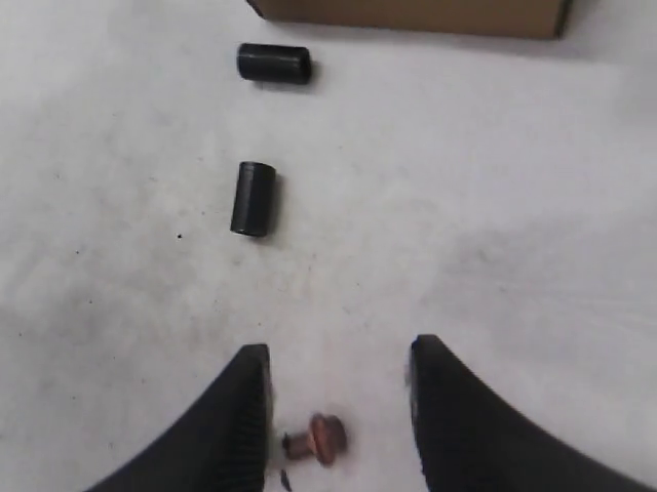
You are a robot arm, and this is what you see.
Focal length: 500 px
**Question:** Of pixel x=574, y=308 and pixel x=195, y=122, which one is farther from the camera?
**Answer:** Pixel x=195, y=122.

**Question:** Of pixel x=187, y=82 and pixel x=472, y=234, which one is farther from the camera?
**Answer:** Pixel x=187, y=82.

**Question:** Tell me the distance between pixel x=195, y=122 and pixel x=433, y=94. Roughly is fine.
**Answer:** Roughly 11 centimeters.

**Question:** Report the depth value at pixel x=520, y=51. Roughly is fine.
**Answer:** Roughly 21 centimeters.

